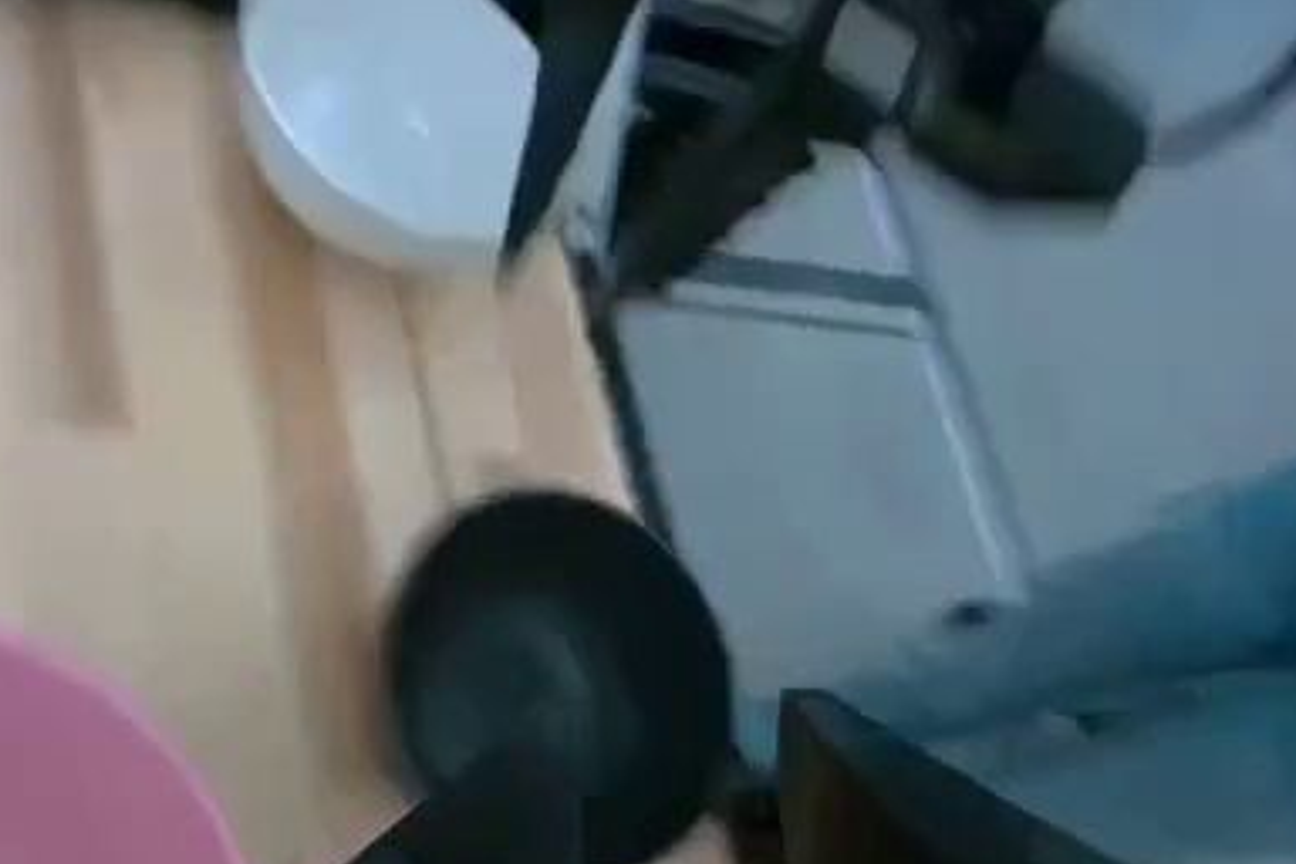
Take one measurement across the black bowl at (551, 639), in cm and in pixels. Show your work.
Physical span ≈ 14.4 cm
Edge pixels: (403, 585), (724, 758)
Span in pixels = √((724 - 403)² + (758 - 585)²) = 365 px
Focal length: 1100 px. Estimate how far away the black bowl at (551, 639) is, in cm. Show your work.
Distance = focal length × physical span / span in pixels = 1100 × 14.4 / 365 = 43.4 cm
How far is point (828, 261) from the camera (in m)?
2.19
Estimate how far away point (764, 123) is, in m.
0.24
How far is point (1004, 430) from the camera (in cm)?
231.7
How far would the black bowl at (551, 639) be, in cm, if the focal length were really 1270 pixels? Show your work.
Distance = focal length × physical span / span in pixels = 1270 × 14.4 / 365 = 50.1 cm
